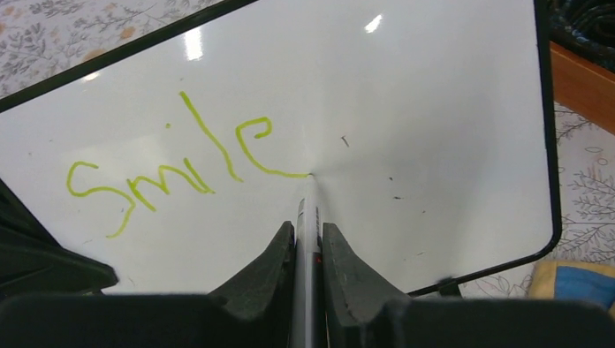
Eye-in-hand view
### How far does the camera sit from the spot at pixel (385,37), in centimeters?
17.6 centimeters

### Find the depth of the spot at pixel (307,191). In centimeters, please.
19.6 centimeters

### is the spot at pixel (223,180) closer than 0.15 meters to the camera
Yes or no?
no

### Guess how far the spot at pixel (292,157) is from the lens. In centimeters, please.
20.6 centimeters

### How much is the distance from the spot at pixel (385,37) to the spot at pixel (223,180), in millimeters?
112 millimeters

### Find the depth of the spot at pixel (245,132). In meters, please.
0.199 meters

